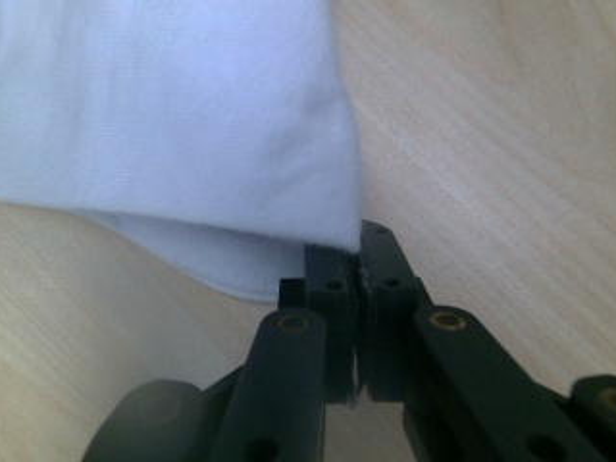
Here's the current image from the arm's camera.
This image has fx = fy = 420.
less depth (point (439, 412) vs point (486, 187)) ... point (439, 412)
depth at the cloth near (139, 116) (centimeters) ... 11.1
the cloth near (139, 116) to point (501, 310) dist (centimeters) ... 11.1
